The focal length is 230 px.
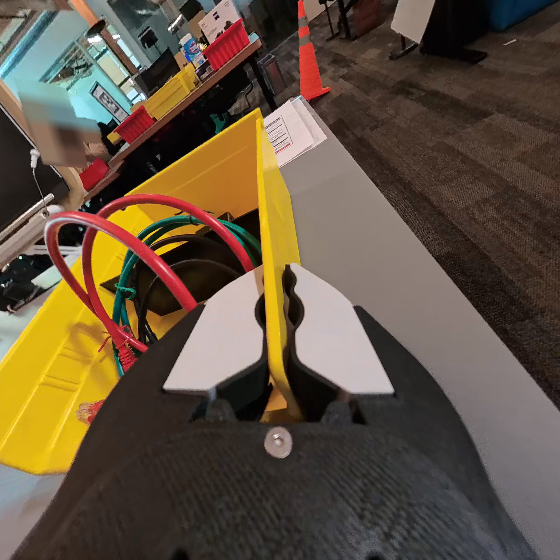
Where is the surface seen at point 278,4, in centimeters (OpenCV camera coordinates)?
(-2.2, -581.4, 495.9)

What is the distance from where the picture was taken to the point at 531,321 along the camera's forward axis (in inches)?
26.70

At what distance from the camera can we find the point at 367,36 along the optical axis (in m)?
2.877

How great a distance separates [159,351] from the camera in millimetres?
75

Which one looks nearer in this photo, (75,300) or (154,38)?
(75,300)

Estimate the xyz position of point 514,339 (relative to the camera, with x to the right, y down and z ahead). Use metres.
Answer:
(0.672, 0.170, 0.674)

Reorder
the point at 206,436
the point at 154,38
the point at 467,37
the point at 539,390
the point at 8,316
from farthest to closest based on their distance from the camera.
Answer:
the point at 154,38 > the point at 467,37 > the point at 8,316 > the point at 539,390 > the point at 206,436

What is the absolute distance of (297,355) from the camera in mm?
75

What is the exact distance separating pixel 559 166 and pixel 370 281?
127.6 cm

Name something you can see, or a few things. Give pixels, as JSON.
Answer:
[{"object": "black cord", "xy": [200, 263]}, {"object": "green cord", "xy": [125, 273]}]

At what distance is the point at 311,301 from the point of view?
0.099 metres

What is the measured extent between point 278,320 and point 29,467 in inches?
8.18

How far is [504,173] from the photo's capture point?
0.977 meters

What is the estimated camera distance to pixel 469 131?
120.1 centimetres

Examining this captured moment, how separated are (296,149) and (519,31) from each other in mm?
2257

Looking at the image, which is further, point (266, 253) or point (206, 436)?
point (266, 253)

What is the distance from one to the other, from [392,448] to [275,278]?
0.072m

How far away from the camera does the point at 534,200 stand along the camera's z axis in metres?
0.859
